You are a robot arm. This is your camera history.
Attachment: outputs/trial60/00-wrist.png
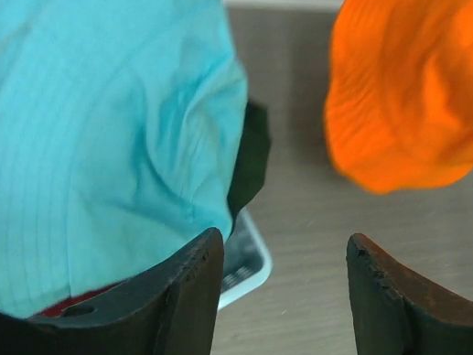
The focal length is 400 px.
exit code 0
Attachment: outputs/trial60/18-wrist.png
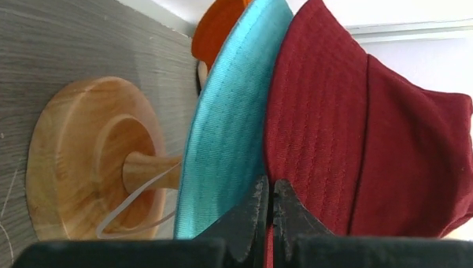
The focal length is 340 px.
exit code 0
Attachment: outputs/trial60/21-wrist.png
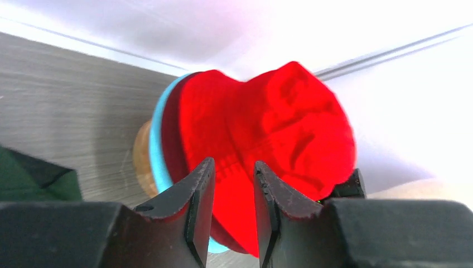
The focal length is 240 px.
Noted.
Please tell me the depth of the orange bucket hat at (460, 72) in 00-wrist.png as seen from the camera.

10 inches

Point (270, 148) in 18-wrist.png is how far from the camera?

6 inches

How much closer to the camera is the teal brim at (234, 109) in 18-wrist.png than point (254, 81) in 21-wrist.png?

4 inches

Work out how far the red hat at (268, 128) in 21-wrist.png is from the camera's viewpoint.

9 inches

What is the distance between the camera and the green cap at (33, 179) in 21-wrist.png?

7 inches

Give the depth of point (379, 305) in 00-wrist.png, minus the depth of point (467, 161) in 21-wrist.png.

-20 inches

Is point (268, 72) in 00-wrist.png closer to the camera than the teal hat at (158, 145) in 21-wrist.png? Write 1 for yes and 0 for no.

0

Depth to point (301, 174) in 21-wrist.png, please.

9 inches

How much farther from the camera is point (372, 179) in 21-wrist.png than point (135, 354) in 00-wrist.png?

25 inches

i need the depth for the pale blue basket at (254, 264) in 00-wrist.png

14 inches

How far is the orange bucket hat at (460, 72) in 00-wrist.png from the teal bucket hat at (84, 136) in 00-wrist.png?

10 inches

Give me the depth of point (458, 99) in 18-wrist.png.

6 inches

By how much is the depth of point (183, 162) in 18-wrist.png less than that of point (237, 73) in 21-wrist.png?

18 inches

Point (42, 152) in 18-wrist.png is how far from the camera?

9 inches

